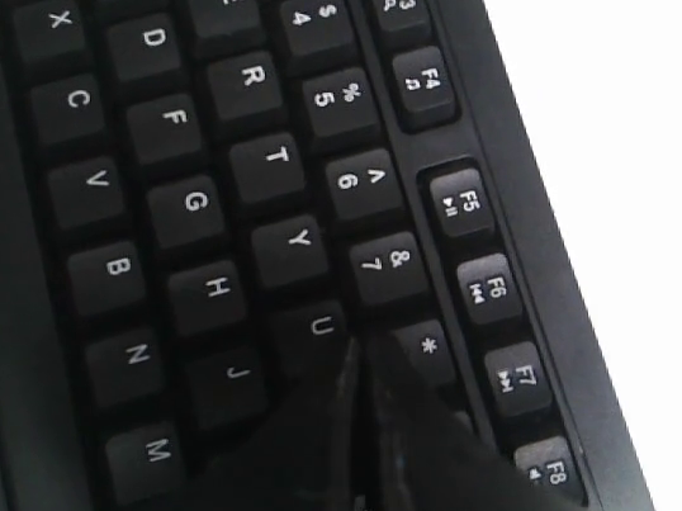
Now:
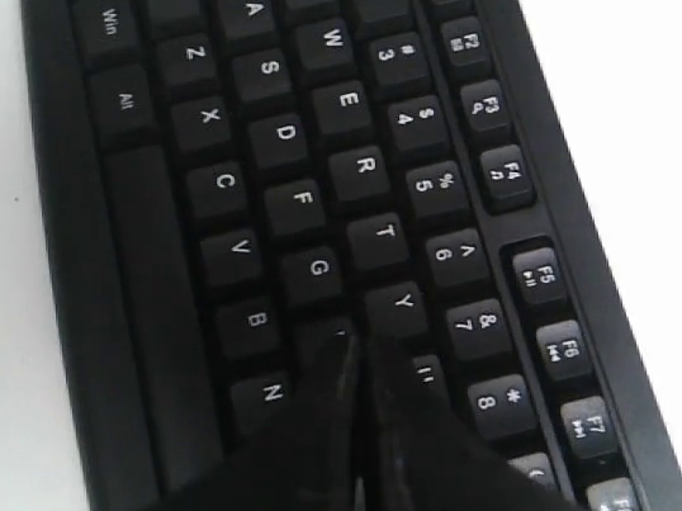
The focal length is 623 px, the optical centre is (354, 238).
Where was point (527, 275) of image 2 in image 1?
[448, 203]
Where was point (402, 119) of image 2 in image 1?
[298, 19]
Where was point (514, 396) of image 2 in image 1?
[429, 345]
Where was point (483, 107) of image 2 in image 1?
[396, 2]
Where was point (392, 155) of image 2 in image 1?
[286, 63]
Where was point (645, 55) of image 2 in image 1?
out of view
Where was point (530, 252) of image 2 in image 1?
[451, 176]
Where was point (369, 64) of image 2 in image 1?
out of view
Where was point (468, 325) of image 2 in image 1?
[376, 264]
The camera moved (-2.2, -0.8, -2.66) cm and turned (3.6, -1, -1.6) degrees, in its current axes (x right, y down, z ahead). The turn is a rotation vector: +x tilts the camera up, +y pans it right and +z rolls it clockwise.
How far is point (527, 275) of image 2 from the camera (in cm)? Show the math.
Match in image 1: (448, 203)
Lens distortion: small
Corrected for the turn = (448, 203) rotated by (-3.6, 1, 1.6) degrees = (459, 245)
Disparity in x = 459 - 527 = -68 px
Pixels from centre = 459 - 354 = 105 px
Depth = (focal length × move right - pixels from centre × move ahead) / disparity = (623 × (-2.2) - 105 × (-2.66)) / (-68) = (-1370.6 - (-279.3)) / (-68) = -1091.3 / (-68) = 16.0 cm
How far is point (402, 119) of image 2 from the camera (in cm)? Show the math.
Match in image 1: (298, 19)
Lens distortion: small
Corrected for the turn = (298, 19) rotated by (-3.6, 1, 1.6) degrees = (315, 61)
Disparity in x = 315 - 402 = -87 px
Pixels from centre = 315 - 354 = -39 px
Depth = (focal length × move right - pixels from centre × move ahead) / disparity = (623 × (-2.2) - (-39) × (-2.66)) / (-87) = (-1370.6 - 103.74) / (-87) = -1474.34 / (-87) = 16.9 cm
